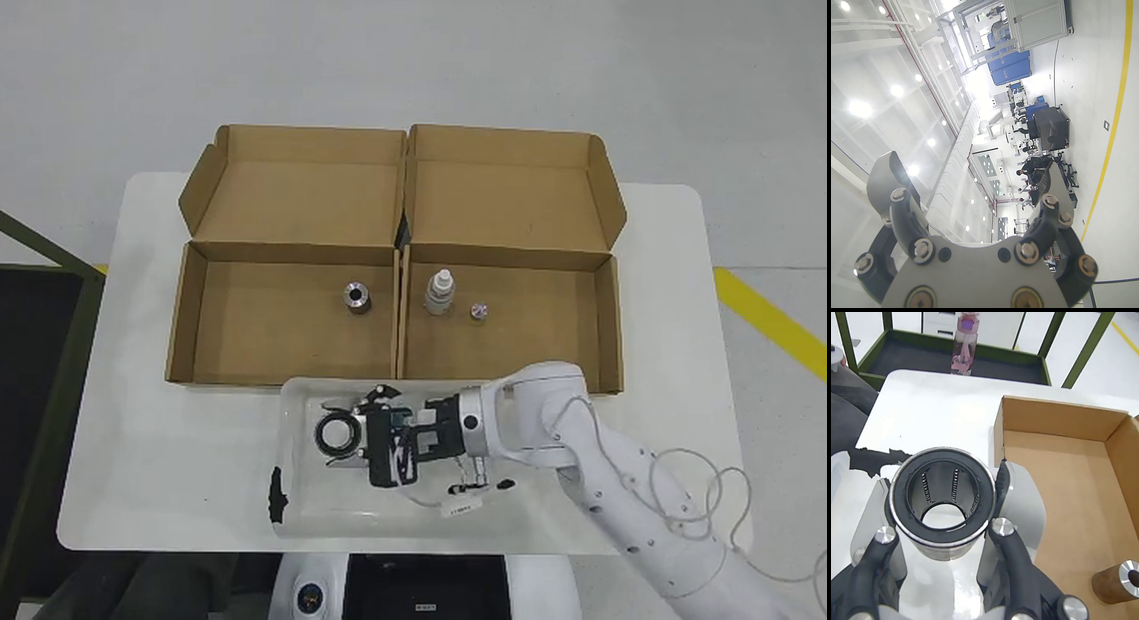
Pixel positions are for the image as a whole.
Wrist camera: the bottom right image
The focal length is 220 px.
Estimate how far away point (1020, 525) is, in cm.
9.9
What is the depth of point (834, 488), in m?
0.229
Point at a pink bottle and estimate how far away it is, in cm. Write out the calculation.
Position in the image: (965, 341)
Edge pixels: (954, 340), (976, 343)
Span in pixels = √((976 − 954)² + (343 − 340)²) = 22 px
True span ≈ 7.4 cm
Depth = focal length × true span ÷ span in pixels = 220 × 7.4 ÷ 22 = 74.0 cm
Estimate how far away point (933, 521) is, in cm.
29.8
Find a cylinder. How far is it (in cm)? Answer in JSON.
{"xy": [1122, 582], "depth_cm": 21.5}
